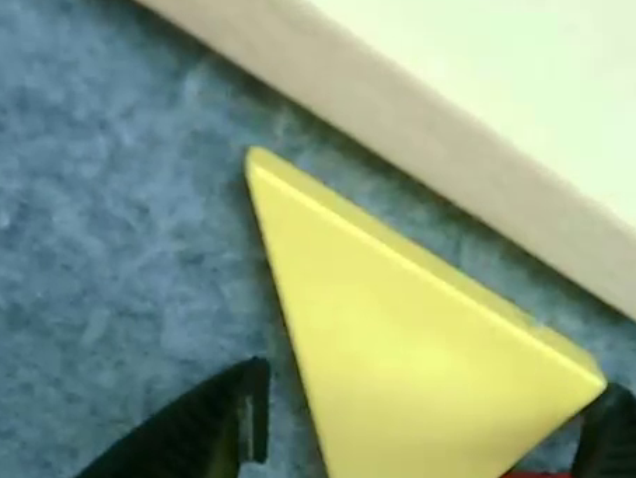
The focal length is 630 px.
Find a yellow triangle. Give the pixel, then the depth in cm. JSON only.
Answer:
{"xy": [415, 359], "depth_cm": 9.9}

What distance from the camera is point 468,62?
8.5 centimetres

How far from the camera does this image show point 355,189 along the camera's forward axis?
97 millimetres

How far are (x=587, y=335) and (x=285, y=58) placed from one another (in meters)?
0.070

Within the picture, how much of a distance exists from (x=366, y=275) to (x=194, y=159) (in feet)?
0.102

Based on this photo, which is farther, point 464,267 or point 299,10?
point 464,267

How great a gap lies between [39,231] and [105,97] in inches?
1.02

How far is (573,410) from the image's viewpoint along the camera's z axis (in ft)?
0.332

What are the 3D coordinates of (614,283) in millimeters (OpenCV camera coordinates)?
(43, 7, 93)

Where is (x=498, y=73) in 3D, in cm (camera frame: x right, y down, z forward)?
(2.4, -2.2, 8.5)

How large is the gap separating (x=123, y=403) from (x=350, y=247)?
0.190ft

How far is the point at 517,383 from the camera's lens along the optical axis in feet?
0.326

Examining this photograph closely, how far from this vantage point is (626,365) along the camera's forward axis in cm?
11.1

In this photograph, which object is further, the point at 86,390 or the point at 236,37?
the point at 86,390

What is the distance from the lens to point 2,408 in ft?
0.390

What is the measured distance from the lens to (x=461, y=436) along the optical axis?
105mm

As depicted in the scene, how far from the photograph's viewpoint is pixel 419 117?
82 mm
